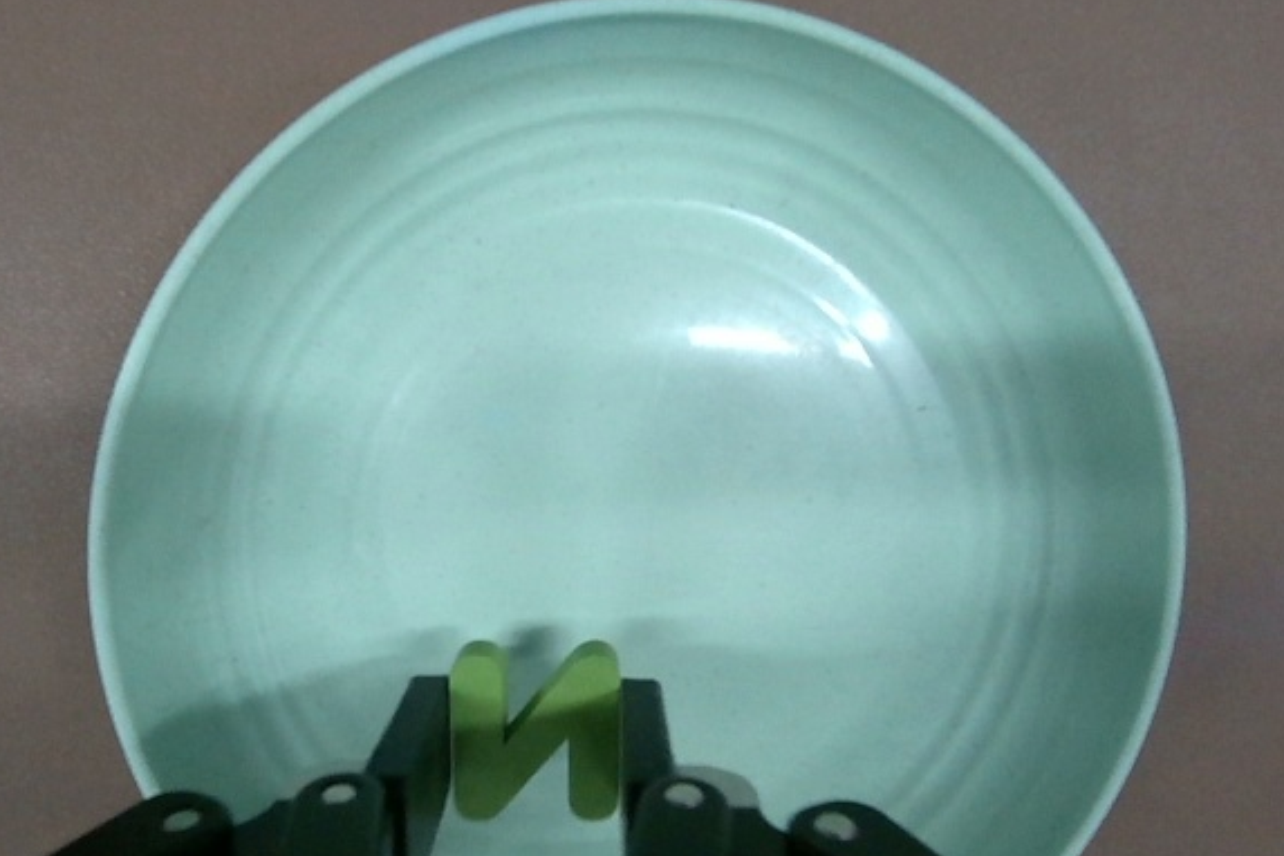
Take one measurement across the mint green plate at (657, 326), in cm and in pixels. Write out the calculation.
Real size ≈ 19.0 cm
Edges: (126, 360), (1180, 493)
Size in pixels = √((1180 - 126)² + (493 - 360)²) = 1062 px
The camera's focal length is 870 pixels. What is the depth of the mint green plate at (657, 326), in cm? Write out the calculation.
Distance = focal length · real size / size in pixels = 870 · 19.0 / 1062 = 15.6 cm
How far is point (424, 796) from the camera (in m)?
0.139
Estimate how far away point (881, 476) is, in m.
0.175
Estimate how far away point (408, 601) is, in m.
0.169
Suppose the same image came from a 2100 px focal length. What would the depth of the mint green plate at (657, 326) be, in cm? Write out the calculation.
Distance = focal length · real size / size in pixels = 2100 · 19.0 / 1062 = 37.6 cm
